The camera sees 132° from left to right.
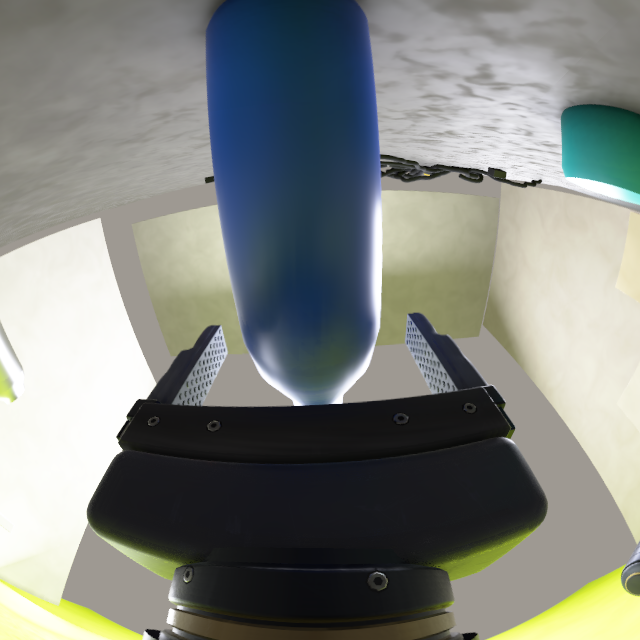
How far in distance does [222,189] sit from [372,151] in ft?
0.182

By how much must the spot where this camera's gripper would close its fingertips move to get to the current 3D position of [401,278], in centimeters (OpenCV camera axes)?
(128.5, -66.1, 404.8)

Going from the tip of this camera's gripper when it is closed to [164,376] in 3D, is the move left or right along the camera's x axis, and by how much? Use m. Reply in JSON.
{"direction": "left", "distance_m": 0.068}

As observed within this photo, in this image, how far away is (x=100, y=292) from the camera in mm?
2179

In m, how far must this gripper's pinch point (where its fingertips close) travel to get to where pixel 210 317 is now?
4.707

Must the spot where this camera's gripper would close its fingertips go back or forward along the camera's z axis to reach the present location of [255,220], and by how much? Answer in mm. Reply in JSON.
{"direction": "back", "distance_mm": 78}

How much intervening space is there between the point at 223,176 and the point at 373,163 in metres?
0.054

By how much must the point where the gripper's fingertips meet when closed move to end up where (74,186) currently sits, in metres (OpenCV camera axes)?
(-0.404, -0.230, 0.130)

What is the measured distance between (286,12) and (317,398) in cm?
15.9

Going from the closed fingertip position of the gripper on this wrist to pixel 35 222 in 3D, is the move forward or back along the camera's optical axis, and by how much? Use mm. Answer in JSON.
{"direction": "forward", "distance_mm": 293}

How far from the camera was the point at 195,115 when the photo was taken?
7.35 inches

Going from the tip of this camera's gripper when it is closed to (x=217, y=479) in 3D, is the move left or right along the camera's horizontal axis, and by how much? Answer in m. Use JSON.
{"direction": "left", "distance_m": 0.020}

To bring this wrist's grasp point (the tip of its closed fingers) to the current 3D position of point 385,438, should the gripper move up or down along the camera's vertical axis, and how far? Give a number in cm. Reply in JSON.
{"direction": "down", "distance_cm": 2.1}

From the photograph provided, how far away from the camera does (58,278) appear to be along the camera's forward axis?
160.2 cm

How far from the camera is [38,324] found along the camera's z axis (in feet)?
4.511

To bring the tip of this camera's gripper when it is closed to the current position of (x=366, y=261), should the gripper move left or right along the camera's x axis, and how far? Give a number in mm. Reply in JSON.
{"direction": "right", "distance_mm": 21}

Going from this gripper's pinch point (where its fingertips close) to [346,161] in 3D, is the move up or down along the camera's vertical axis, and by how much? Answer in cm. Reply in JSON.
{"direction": "up", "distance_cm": 5.9}

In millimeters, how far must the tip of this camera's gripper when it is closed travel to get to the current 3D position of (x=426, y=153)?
704

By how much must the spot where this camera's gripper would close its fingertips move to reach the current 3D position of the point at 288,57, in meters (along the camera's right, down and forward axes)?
(-0.006, -0.088, -0.106)

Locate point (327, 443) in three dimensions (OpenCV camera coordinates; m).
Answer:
(0.002, 0.030, 0.063)
